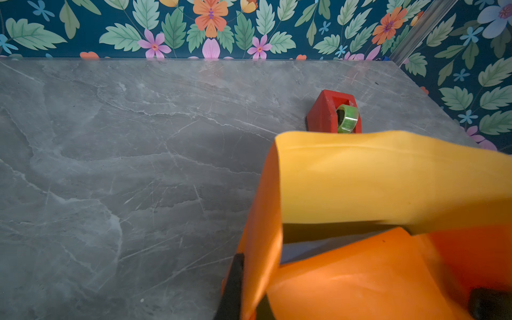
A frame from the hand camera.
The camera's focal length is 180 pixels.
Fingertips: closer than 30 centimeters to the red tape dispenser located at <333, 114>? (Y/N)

Y

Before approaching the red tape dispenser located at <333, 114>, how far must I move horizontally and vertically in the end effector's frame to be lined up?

13.5 centimeters to the right, 2.3 centimeters up

